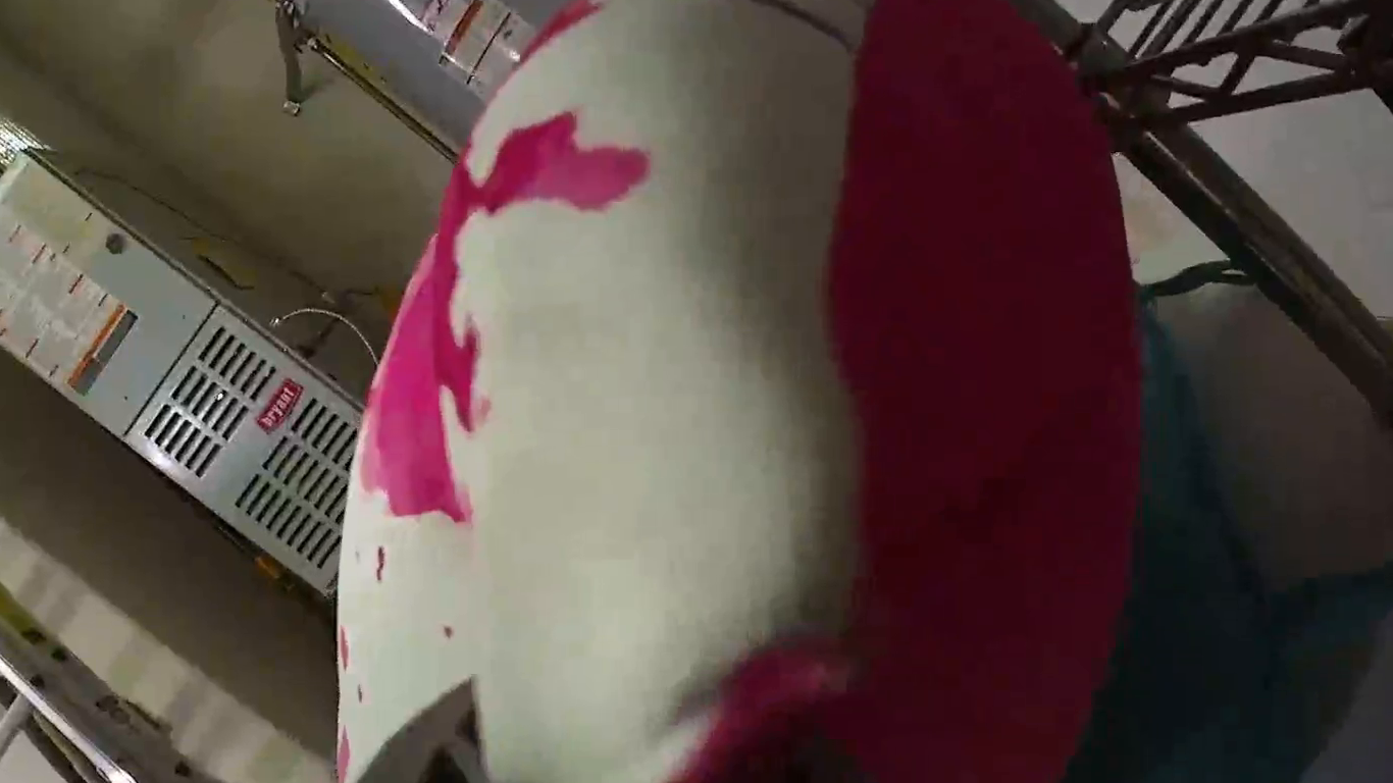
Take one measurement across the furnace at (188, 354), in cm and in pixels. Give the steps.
Physical size ≈ 36.7 cm
Endpoints: (119, 440), (234, 300)
Size in pixels = sqrt((234 - 119)^2 + (440 - 300)^2) = 181 px
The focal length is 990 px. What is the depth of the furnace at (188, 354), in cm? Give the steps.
Depth = focal length * physical size / size in pixels = 990 * 36.7 / 181 = 200.7 cm
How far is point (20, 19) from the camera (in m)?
2.50
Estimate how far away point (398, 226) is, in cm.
258.2
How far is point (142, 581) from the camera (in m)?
2.06
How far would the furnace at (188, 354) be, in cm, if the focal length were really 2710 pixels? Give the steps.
Depth = focal length * physical size / size in pixels = 2710 * 36.7 / 181 = 549.5 cm
